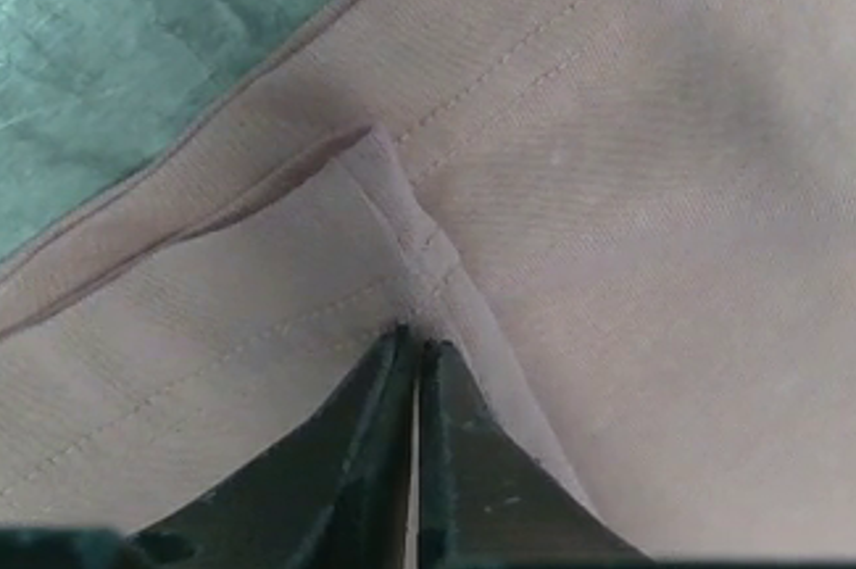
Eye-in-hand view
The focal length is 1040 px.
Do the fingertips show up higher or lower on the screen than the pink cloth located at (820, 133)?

In the image, the fingertips appear lower than the pink cloth located at (820, 133).

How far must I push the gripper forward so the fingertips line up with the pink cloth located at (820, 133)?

4.2 centimeters along the approach axis.

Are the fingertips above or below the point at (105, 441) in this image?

The fingertips appear above the point at (105, 441) in the image.

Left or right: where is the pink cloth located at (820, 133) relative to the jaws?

Right, that's it.

